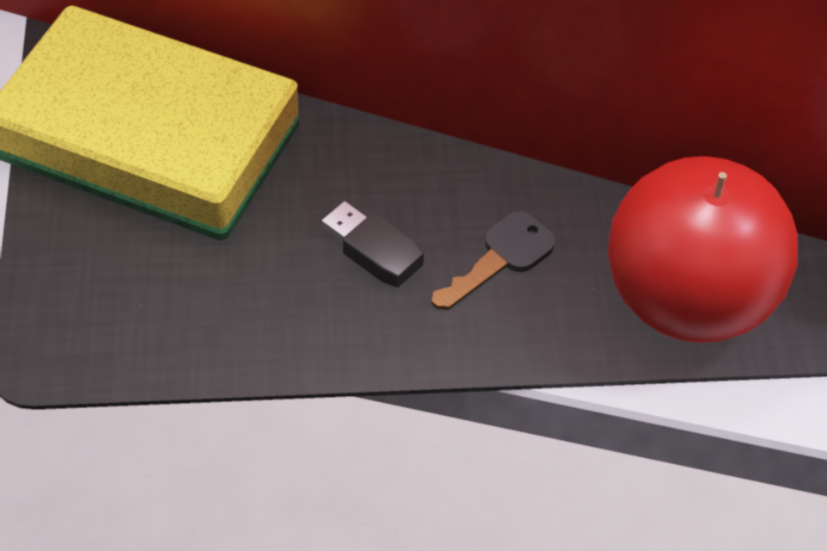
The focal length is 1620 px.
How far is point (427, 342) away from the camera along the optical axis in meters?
0.56

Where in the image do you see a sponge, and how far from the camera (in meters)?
[146,121], 0.580 meters

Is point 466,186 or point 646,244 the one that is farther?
point 466,186

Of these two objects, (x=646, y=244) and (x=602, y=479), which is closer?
(x=646, y=244)

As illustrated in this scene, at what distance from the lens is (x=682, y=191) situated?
525mm

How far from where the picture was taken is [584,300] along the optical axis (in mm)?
569

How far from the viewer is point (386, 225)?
57.5cm

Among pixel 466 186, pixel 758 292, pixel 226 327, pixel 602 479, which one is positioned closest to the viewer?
pixel 758 292

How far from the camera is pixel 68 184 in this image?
0.59 meters

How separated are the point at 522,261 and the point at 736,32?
111 mm

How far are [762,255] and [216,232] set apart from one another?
0.626 ft

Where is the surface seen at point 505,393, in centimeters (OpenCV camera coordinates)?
(3.1, 4.0, 55.2)

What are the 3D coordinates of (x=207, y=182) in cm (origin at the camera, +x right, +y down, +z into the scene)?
(-7.2, -3.3, 56.5)

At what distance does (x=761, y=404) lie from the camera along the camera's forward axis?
54.8 cm

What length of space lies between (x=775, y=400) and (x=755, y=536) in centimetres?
95.5

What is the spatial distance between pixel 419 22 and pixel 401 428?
3.222 ft

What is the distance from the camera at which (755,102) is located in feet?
1.79

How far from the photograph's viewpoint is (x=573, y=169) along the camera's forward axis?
0.60 metres
